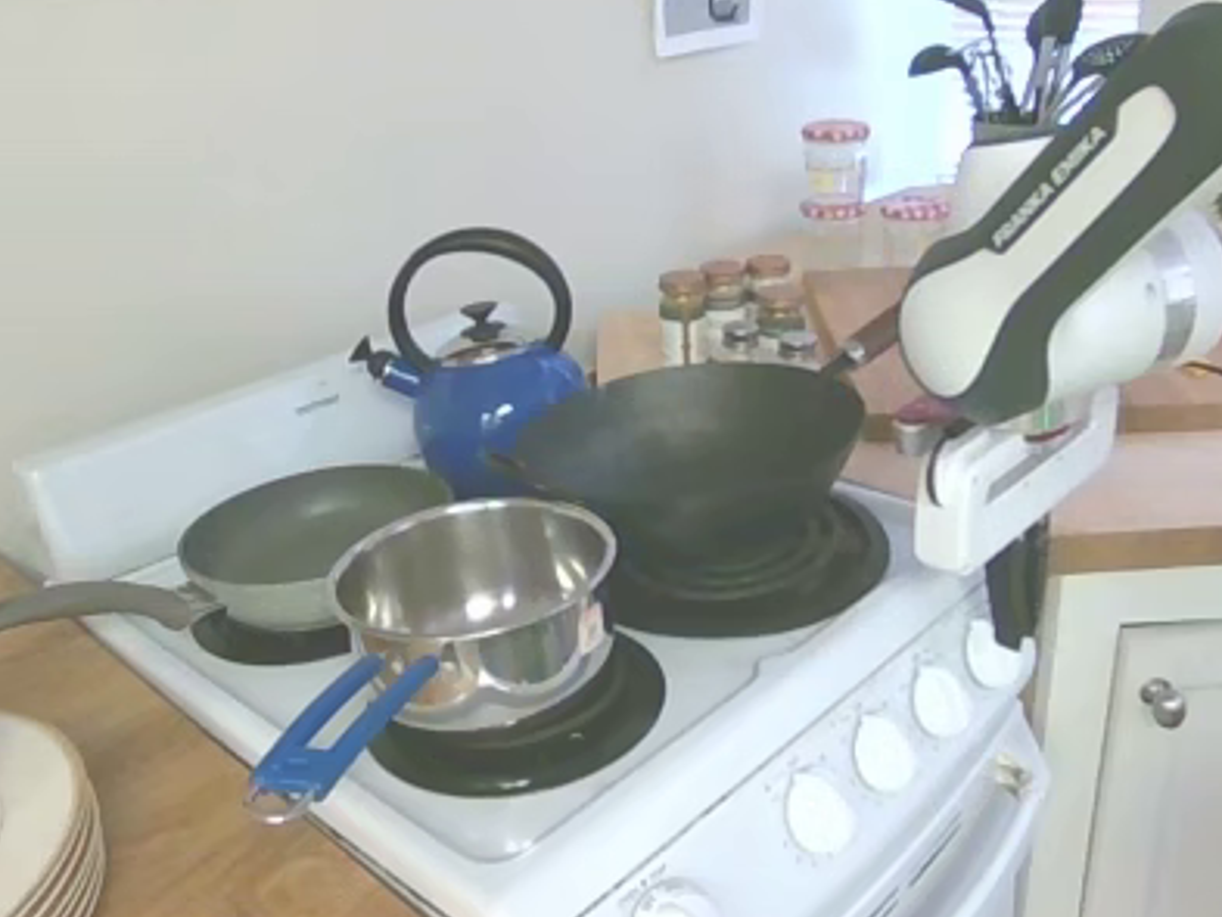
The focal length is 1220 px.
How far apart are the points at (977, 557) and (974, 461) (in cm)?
6.5
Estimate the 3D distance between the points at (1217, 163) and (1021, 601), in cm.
40.1
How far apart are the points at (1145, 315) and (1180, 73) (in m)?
0.165
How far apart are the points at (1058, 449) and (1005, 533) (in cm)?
7.6
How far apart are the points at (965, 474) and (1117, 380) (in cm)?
11.2
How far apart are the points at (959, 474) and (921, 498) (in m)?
0.030
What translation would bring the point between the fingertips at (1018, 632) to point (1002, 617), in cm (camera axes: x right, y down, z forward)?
-1.4, -1.2, -0.9
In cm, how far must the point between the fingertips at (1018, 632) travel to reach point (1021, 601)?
4.0
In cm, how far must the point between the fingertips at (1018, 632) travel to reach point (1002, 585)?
4.7
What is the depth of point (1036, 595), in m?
0.830
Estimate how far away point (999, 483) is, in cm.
75.4
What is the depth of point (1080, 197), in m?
0.537
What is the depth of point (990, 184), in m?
0.700
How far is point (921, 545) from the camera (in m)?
0.750
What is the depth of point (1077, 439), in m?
0.810
